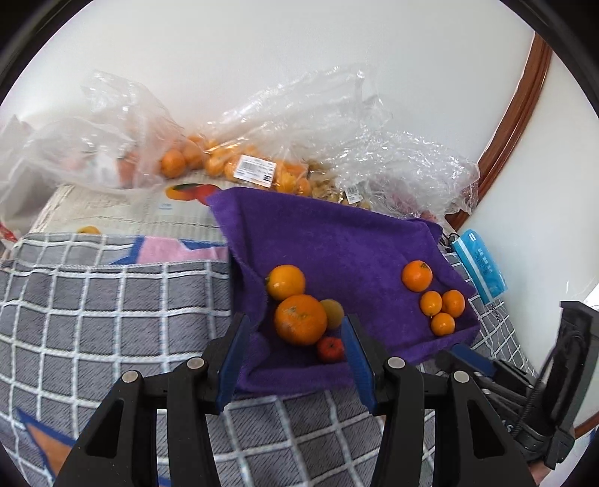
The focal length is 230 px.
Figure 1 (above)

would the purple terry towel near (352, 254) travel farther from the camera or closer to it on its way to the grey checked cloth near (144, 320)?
Closer

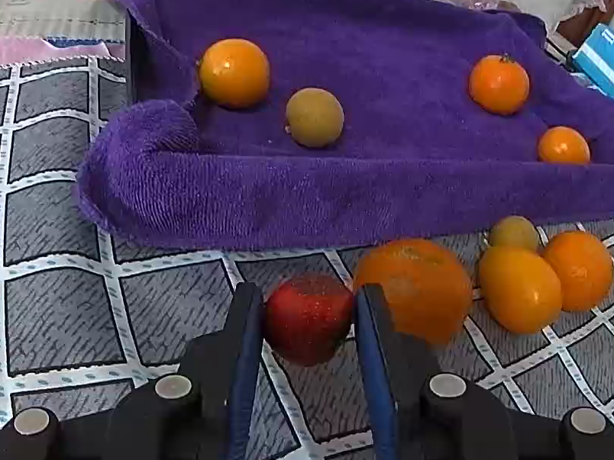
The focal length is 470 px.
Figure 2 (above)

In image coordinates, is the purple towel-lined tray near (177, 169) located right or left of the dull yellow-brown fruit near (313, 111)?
Left

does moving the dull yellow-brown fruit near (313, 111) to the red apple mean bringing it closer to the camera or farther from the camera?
Closer

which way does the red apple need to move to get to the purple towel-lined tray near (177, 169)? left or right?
Left

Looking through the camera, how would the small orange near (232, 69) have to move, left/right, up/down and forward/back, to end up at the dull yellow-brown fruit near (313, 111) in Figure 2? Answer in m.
0.037 m right, 0.020 m down, 0.000 m forward

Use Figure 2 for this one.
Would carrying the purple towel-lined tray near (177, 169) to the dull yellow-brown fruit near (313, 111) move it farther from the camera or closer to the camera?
Farther

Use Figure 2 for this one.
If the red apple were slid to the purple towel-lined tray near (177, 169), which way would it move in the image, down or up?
Up

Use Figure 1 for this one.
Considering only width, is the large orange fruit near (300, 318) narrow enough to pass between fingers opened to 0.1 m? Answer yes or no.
Yes

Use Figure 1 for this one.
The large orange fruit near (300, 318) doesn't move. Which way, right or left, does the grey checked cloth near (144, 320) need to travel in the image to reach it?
Right

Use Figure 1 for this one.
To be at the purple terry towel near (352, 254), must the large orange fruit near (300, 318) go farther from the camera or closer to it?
Farther

